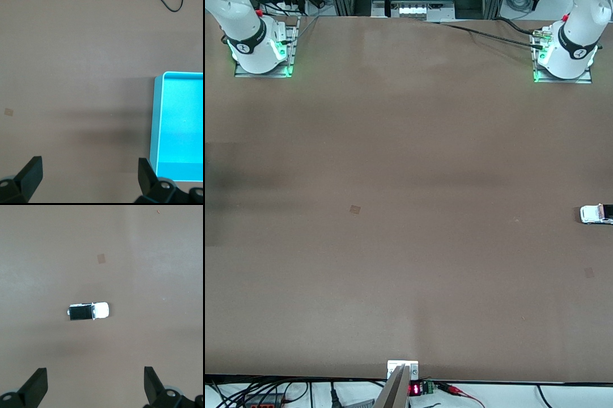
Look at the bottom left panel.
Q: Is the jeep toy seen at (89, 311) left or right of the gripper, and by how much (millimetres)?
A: 46 left
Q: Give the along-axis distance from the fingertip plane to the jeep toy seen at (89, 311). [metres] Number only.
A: 0.360
